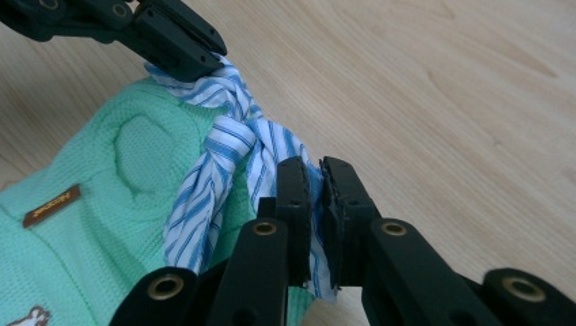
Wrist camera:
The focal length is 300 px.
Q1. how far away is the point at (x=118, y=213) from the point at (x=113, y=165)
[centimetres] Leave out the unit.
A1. 2.9

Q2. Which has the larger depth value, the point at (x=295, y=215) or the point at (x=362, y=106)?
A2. point at (x=362, y=106)

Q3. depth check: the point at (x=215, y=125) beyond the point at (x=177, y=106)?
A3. No

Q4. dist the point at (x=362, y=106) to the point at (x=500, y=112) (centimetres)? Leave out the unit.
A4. 7.8

